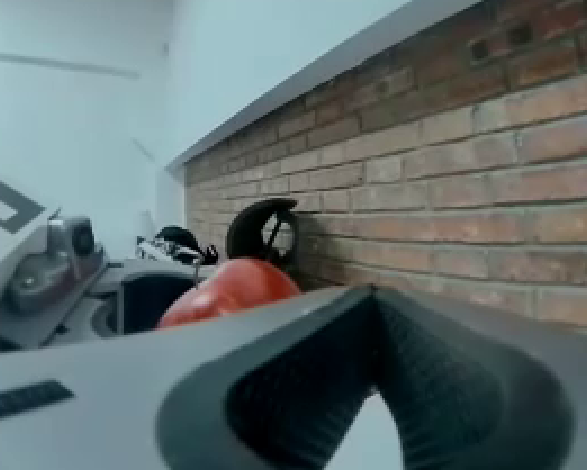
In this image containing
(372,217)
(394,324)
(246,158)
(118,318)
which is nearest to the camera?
(394,324)

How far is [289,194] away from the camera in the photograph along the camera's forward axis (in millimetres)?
1027

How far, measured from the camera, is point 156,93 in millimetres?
2260

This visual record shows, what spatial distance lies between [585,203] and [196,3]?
189.5 cm

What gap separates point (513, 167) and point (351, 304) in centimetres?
43.5

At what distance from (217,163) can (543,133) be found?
1.510m

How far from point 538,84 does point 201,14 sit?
157.8cm

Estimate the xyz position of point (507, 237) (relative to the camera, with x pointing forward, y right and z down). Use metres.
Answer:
(0.441, 0.305, 0.019)

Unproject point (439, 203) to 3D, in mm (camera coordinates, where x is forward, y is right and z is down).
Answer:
(543, 244, -45)

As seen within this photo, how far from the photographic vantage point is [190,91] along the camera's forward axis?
156.3cm

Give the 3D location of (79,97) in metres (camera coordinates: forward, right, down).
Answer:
(2.062, -1.448, -0.787)

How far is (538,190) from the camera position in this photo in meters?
0.383

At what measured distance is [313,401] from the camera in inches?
3.78

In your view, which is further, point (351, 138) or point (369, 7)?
point (351, 138)

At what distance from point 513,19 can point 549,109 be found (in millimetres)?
152

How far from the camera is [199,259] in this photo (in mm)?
1322

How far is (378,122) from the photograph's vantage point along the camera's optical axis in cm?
64.9

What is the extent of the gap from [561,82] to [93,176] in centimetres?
246.8

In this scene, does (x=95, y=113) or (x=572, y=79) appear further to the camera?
(x=95, y=113)

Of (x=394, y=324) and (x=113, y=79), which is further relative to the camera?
(x=113, y=79)

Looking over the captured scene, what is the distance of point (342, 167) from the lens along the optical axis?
0.777m

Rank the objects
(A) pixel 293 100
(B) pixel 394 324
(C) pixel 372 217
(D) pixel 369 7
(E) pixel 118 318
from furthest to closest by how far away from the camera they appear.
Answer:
(A) pixel 293 100 > (C) pixel 372 217 > (D) pixel 369 7 > (E) pixel 118 318 > (B) pixel 394 324

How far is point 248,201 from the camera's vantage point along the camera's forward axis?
1.322m
